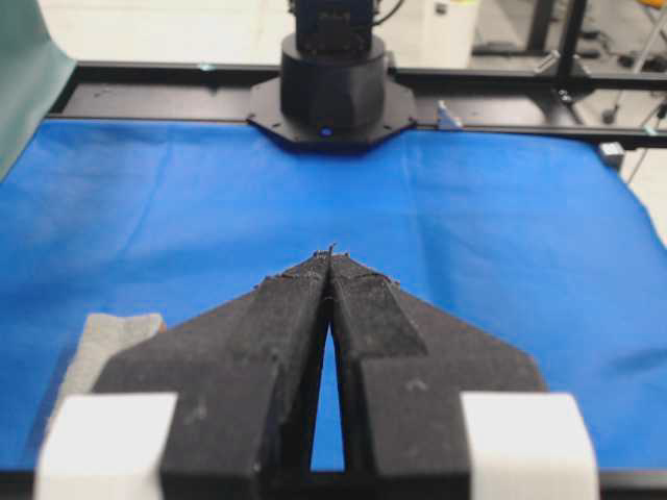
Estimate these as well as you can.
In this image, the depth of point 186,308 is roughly 0.530 m.
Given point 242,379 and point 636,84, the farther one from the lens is point 636,84.
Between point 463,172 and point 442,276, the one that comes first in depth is point 442,276.
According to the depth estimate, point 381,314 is 0.113 m from the camera.
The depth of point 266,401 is 0.087 m.
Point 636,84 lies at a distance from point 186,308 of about 0.691 m.
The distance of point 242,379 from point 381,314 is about 0.032 m.
